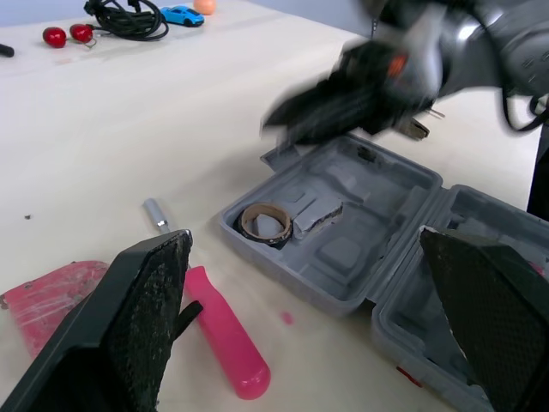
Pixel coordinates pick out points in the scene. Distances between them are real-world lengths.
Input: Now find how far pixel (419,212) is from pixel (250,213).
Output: 13.7 cm
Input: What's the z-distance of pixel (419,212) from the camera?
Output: 27.6 cm
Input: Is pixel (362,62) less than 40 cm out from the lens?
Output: Yes
